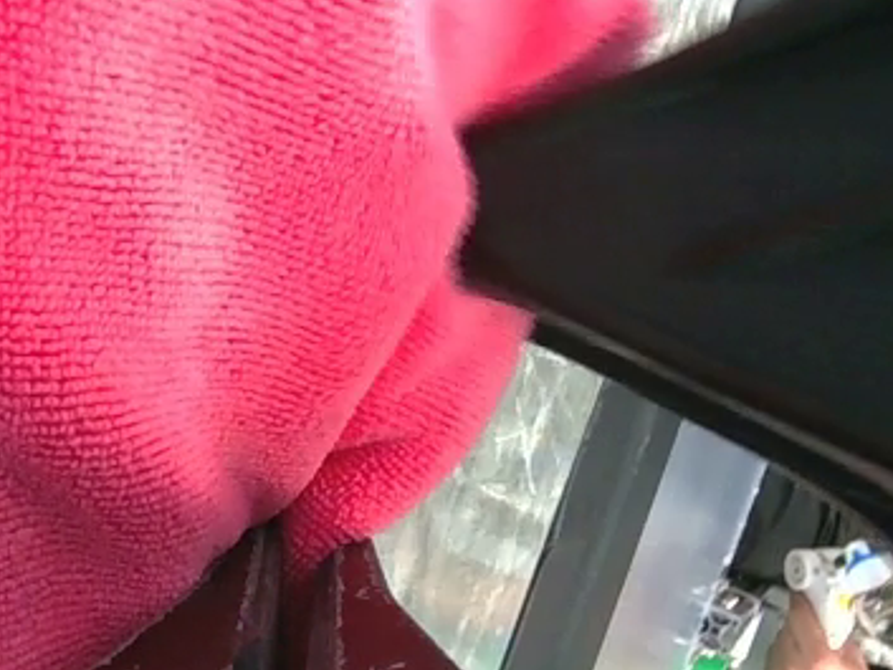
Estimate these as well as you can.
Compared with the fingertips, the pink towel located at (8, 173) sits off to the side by 0.9in to the left.
